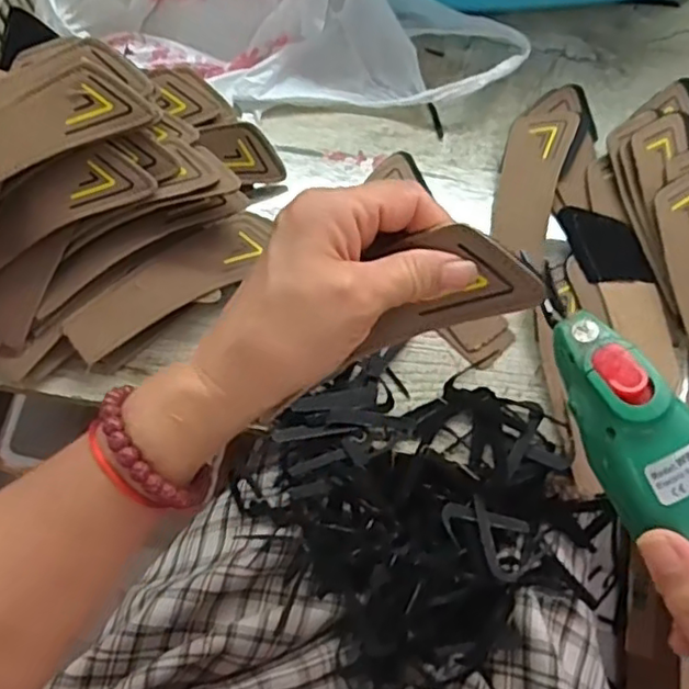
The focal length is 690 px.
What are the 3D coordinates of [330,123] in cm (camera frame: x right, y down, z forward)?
(-1.1, -17.5, 54.2)

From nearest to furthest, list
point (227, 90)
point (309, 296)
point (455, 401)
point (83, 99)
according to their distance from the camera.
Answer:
point (309, 296), point (83, 99), point (455, 401), point (227, 90)

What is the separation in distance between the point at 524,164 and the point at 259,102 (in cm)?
20.9

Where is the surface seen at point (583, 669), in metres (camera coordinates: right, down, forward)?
(0.152, 0.207, 0.448)

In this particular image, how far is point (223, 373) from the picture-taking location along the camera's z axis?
262mm

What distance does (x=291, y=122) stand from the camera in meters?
0.54

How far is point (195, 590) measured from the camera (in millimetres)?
419

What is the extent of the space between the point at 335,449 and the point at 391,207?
207 millimetres

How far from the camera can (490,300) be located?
29.0 cm

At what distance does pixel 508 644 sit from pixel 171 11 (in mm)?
553

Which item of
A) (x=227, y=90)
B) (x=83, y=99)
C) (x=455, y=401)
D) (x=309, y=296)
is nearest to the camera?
(x=309, y=296)

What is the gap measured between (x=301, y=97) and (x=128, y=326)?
23.1 centimetres

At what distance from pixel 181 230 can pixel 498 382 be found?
0.23 m

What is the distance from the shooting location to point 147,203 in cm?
43.2

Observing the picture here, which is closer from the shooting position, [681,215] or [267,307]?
[267,307]

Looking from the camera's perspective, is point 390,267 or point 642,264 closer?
point 390,267

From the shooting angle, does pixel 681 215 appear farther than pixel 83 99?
Yes

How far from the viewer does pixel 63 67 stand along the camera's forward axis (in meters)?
0.41

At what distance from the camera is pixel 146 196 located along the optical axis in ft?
1.41

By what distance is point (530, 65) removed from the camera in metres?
0.56

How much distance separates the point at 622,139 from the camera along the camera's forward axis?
1.649 ft

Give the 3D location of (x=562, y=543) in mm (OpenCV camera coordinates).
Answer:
(146, 133, 468)

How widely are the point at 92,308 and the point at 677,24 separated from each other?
0.53 metres
